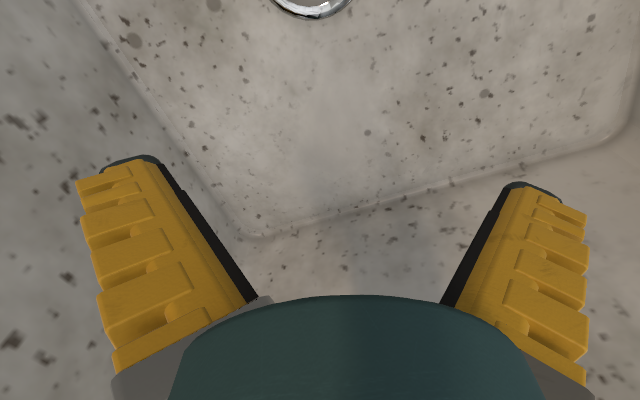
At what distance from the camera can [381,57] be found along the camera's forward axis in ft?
0.945

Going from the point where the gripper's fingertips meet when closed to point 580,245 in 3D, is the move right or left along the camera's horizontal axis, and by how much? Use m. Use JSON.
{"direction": "right", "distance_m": 0.063}

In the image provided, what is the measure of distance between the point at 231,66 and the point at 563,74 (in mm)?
305

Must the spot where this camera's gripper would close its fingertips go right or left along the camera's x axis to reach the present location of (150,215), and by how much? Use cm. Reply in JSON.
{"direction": "left", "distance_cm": 4.7}

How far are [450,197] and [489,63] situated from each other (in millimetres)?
138

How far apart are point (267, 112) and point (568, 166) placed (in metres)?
0.313

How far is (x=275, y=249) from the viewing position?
0.396 m

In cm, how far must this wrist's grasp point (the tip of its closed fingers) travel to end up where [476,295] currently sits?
5.9

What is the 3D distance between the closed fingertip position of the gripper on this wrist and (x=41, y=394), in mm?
199

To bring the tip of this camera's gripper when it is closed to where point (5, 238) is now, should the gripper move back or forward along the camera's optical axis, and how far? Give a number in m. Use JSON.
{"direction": "forward", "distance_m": 0.060}

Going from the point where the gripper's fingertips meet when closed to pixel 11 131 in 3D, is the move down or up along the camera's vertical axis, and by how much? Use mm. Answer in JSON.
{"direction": "up", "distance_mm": 42}

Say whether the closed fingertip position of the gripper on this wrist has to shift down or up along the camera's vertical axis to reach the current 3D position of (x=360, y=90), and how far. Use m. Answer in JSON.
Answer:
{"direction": "up", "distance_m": 0.105}

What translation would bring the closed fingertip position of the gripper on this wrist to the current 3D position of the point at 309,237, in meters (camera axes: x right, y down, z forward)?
(-0.018, 0.044, 0.272)

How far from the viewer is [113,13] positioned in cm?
26.7

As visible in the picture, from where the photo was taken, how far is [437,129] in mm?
331

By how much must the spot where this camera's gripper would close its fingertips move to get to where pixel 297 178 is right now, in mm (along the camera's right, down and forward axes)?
(-31, -26, 250)

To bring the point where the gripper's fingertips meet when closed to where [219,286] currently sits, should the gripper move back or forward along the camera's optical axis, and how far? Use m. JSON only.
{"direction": "back", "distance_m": 0.052}

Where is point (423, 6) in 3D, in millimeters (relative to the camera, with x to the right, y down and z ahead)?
(85, -158, 264)

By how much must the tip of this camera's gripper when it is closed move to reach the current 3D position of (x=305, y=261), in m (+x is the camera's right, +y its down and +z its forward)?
(-0.021, 0.068, 0.247)

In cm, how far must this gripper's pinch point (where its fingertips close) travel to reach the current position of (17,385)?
19.5
